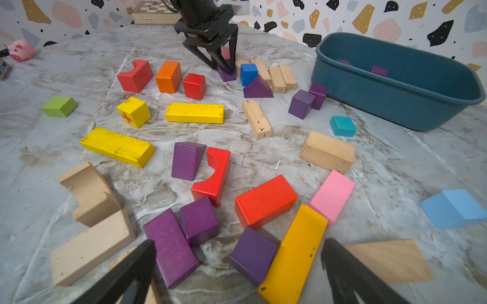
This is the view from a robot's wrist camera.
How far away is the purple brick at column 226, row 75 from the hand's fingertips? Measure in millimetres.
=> 321 millimetres.
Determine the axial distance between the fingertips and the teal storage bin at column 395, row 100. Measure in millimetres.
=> 214 millimetres.
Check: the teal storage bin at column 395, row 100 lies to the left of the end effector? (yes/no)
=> No.
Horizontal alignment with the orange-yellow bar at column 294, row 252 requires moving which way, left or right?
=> Right.
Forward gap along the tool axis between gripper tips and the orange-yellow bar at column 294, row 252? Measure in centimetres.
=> 3.7 centimetres.
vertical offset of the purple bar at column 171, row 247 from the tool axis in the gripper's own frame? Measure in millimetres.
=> 53 millimetres down.
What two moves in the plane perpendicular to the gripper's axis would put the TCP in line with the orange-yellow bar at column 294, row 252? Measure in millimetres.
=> 48 millimetres to the right, 58 millimetres down.
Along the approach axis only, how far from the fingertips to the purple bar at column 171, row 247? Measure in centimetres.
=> 3.8 centimetres.
